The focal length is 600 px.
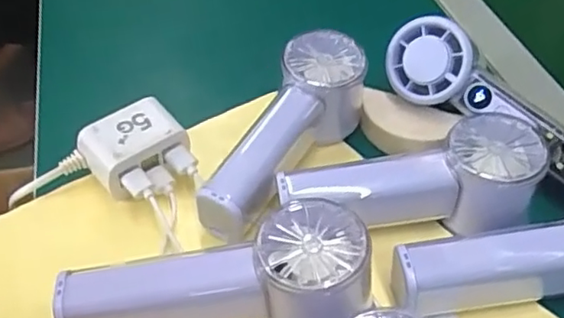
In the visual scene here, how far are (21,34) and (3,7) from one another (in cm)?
6.3

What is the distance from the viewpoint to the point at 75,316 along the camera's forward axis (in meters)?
0.285

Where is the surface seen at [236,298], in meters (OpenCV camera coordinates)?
(-0.022, 0.069, 0.294)

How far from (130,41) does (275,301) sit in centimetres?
112.3

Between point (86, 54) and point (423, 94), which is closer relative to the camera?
point (423, 94)

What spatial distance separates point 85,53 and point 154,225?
3.412 feet

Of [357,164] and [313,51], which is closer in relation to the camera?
[357,164]

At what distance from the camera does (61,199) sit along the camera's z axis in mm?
372

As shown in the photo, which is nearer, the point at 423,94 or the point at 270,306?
the point at 270,306

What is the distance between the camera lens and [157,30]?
1302 mm

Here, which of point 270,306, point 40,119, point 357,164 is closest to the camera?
point 270,306

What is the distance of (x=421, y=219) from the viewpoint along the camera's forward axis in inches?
13.93

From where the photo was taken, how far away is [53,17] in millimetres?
1239

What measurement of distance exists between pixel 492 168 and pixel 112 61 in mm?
1143

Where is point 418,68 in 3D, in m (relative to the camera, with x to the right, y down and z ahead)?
(0.091, -0.060, 0.397)

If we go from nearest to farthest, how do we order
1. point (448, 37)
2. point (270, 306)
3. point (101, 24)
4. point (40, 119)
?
point (270, 306) → point (448, 37) → point (101, 24) → point (40, 119)

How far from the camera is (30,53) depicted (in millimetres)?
1304

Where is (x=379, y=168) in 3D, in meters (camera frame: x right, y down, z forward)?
(0.056, 0.006, 0.345)

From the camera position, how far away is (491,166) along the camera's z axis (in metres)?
0.327

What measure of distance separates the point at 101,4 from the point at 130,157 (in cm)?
97.6

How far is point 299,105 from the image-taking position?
376 millimetres

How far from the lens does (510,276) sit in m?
0.306

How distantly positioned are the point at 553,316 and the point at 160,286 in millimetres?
205
